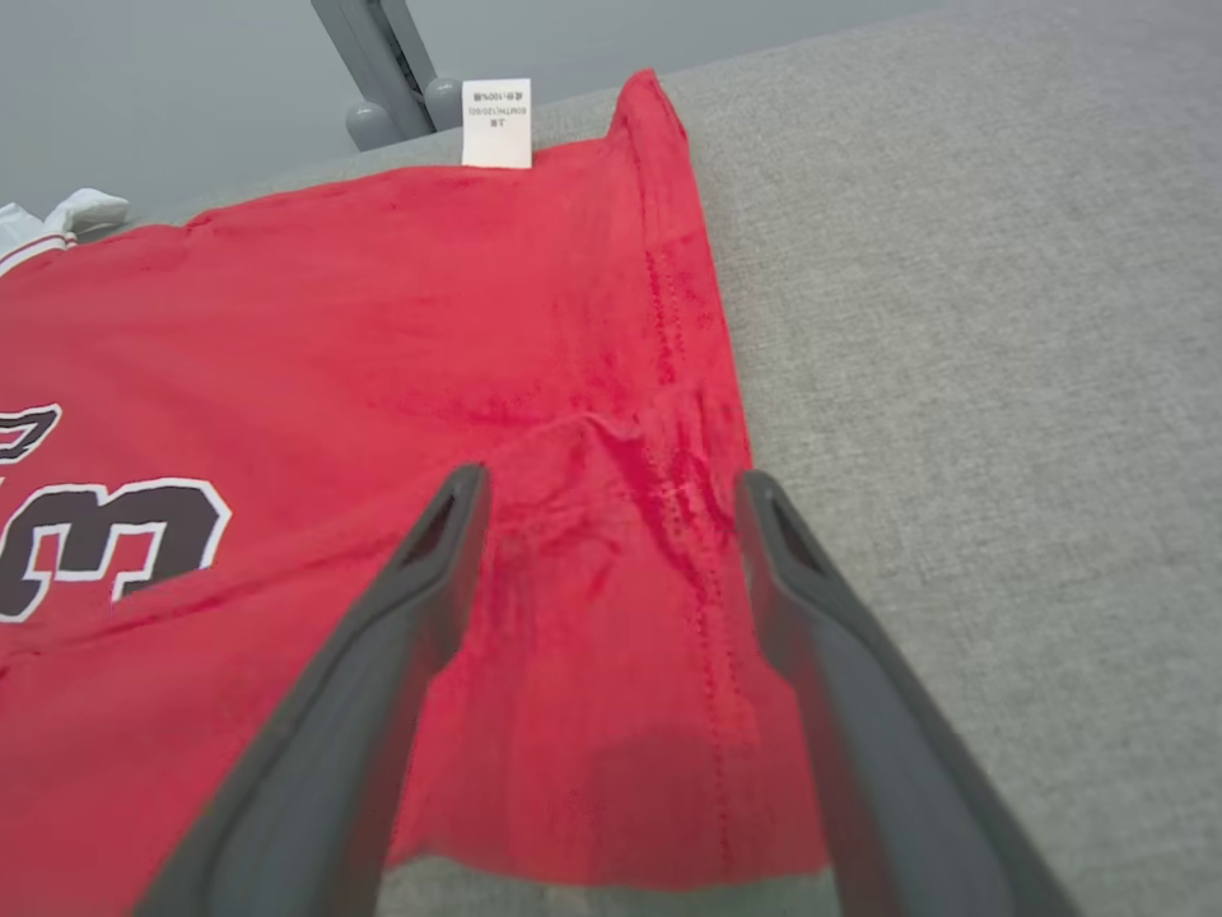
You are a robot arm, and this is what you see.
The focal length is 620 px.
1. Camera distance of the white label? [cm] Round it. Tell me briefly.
Relative to the camera, the white label sits at a depth of 22 centimeters.
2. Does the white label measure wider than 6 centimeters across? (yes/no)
No.
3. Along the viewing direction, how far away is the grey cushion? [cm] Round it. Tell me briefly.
The depth of the grey cushion is 18 centimeters.
